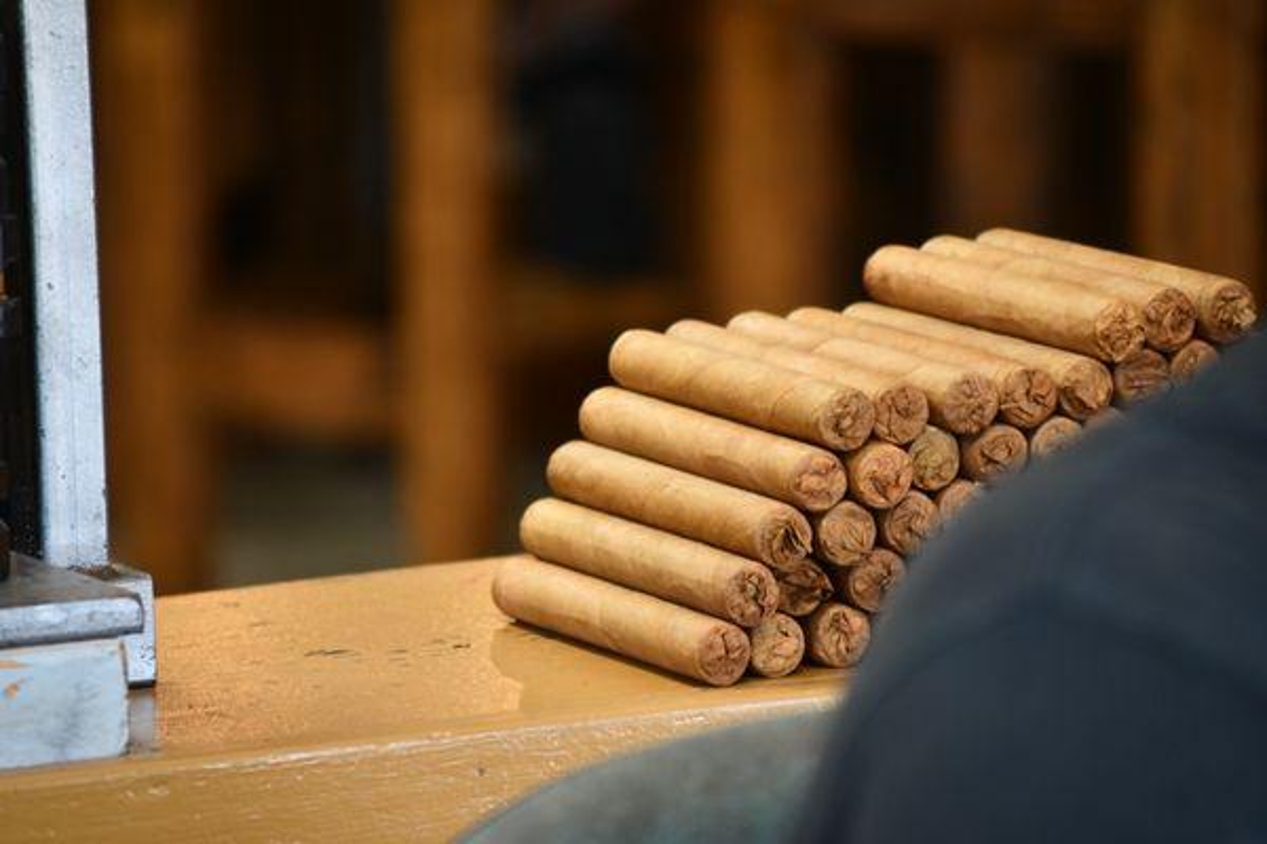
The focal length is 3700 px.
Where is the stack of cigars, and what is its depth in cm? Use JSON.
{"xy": [835, 446], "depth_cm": 130.0}
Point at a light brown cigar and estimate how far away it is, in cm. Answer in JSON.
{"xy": [1006, 302], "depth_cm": 135.8}
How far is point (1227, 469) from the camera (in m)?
0.761
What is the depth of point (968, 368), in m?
1.322
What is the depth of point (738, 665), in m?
1.305
